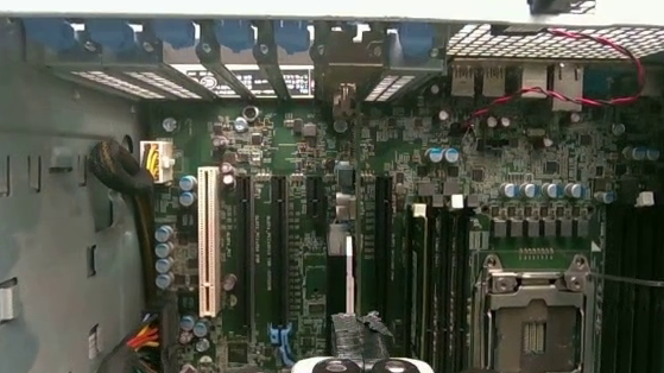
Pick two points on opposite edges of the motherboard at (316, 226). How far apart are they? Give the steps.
Real size ≈ 27.3 cm
Edge pixels: (157, 223), (606, 234)
Size in pixels = sqrt((606 - 157)^2 + (234 - 223)^2) = 449 px
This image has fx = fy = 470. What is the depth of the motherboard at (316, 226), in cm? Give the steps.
Distance = focal length * real size / size in pixels = 470 * 27.3 / 449 = 28.6 cm
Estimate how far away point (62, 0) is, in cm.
12.3
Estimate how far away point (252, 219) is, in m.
0.276
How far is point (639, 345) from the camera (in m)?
0.291
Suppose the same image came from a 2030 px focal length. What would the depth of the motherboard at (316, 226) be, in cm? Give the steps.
Distance = focal length * real size / size in pixels = 2030 * 27.3 / 449 = 123.4 cm
